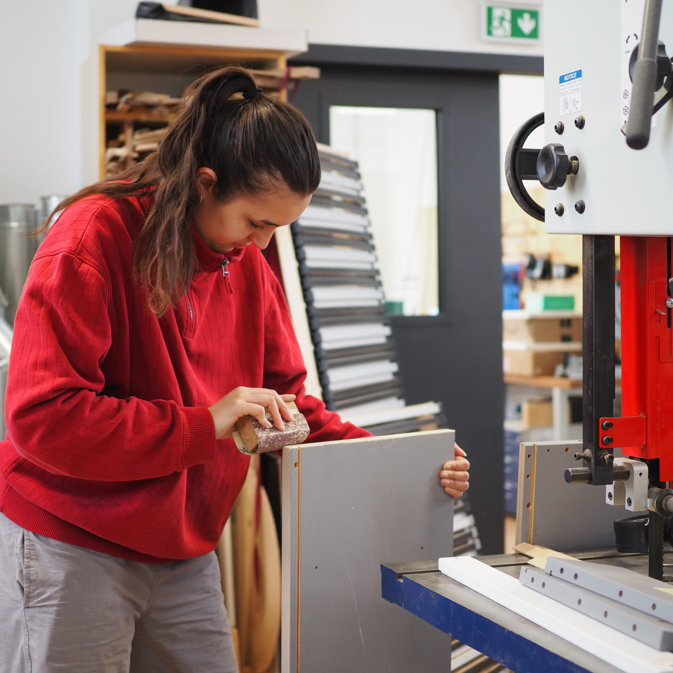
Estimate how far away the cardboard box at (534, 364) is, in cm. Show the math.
Endpoints: (503, 361), (563, 361)
Real size ≈ 34.9 cm
Size in pixels = 563 - 503 = 60 px
Focal length ≈ 850 px
Distance = focal length × real size / size in pixels = 850 × 34.9 / 60 = 494.4 cm
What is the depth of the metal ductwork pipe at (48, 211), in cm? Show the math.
Endpoints: (47, 195), (47, 232)
Real size ≈ 11.8 cm
Size in pixels = 232 - 195 = 37 px
Distance = focal length × real size / size in pixels = 850 × 11.8 / 37 = 271.1 cm
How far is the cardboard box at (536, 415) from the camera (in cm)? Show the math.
Endpoints: (521, 413), (552, 413)
Real size ≈ 18.3 cm
Size in pixels = 552 - 521 = 31 px
Distance = focal length × real size / size in pixels = 850 × 18.3 / 31 = 501.8 cm
